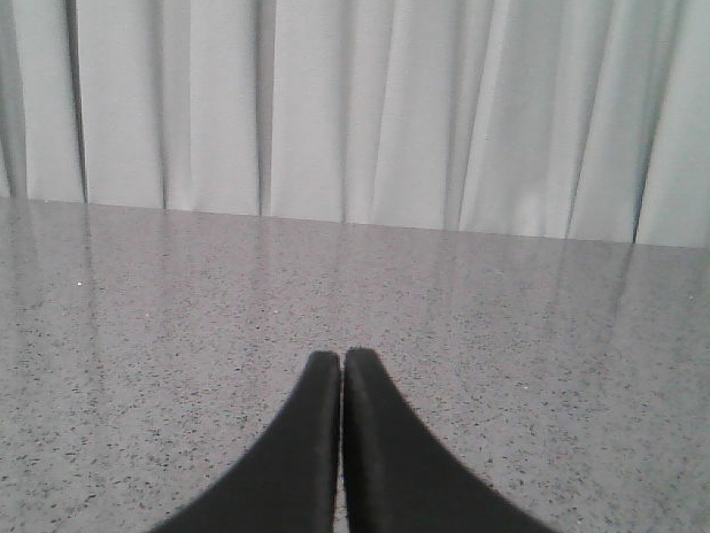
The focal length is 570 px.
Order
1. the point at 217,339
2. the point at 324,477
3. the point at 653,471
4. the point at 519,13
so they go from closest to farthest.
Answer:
the point at 324,477 < the point at 653,471 < the point at 217,339 < the point at 519,13

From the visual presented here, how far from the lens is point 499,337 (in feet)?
1.55

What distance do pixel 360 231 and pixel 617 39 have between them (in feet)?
1.27

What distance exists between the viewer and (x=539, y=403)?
38.1cm

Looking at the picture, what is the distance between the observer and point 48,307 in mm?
466

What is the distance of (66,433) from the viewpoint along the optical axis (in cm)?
31.6

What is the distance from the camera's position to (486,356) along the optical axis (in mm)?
438

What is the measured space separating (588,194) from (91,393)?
65.1 centimetres

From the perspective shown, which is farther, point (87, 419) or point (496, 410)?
point (496, 410)

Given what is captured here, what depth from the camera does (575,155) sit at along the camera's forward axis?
75.6 centimetres

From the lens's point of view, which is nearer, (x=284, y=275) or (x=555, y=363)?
(x=555, y=363)

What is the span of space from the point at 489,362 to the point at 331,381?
35.0cm

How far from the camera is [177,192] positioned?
779 mm

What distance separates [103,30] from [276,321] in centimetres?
47.1

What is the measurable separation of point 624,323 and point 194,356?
0.37m

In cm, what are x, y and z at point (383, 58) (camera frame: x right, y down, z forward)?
(3.5, -26.3, 71.1)

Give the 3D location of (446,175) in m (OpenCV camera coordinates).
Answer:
(0.122, -0.123, 0.763)

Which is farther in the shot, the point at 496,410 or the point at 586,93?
the point at 586,93

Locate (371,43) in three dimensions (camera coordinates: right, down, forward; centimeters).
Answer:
(2.1, -28.1, 70.7)

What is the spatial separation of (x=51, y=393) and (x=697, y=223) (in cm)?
78.1

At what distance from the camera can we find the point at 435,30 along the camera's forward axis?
2.283 ft

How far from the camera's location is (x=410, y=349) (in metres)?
0.44

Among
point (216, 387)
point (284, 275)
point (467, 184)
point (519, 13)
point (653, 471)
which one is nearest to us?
point (653, 471)
